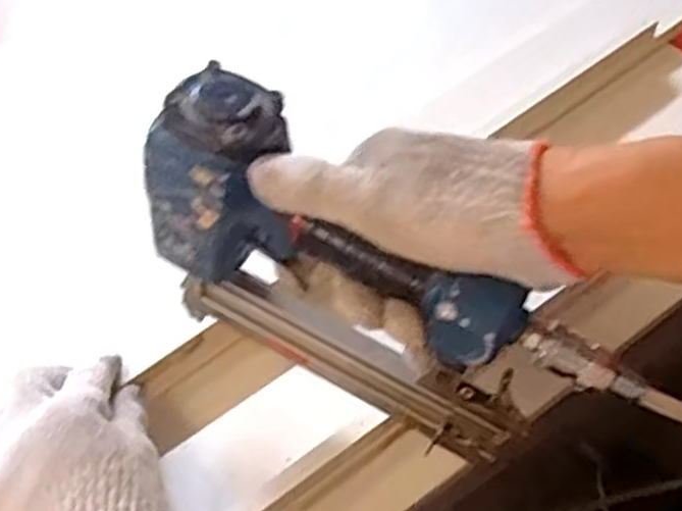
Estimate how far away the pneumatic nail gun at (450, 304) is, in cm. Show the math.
Endpoints: (148, 130), (521, 424)
True size ~ 24.2 cm
Size in the image = sqrt((521 - 148)**2 + (424 - 130)**2) = 475 px
Focal length ~ 790 px
Depth = focal length * true size / size in the image = 790 * 24.2 / 475 = 40.2 cm
